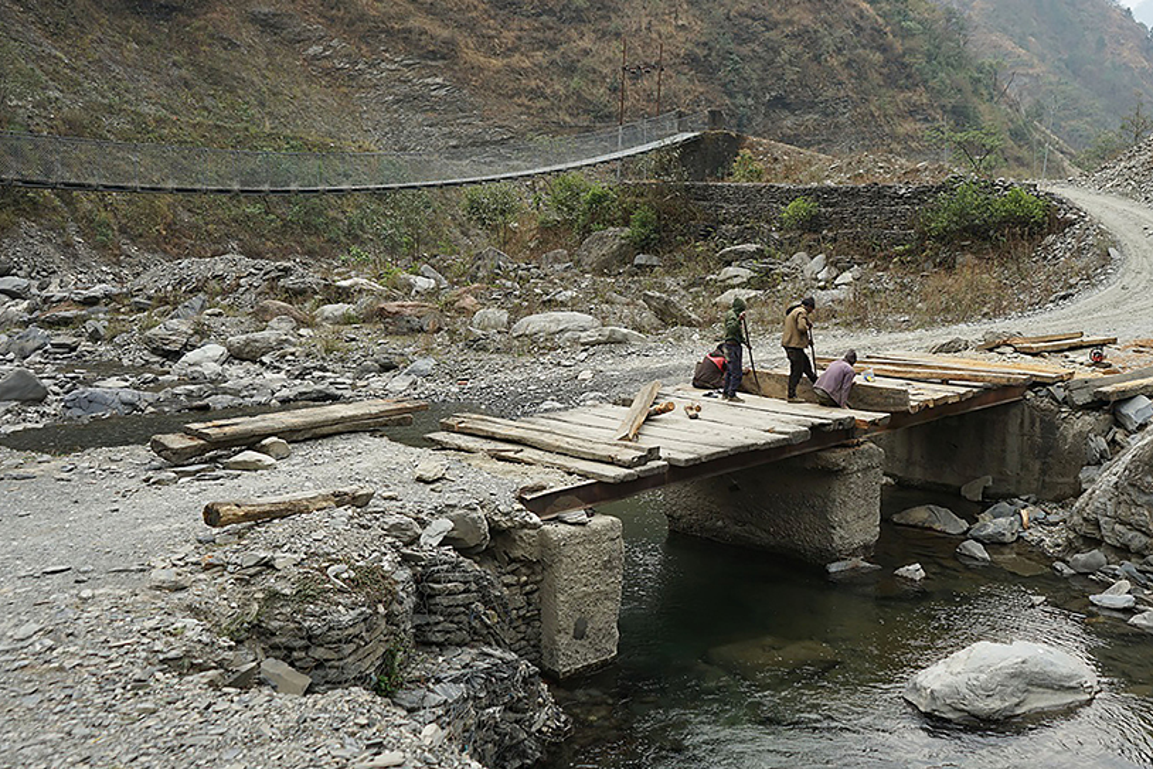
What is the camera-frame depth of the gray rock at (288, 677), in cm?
509.8
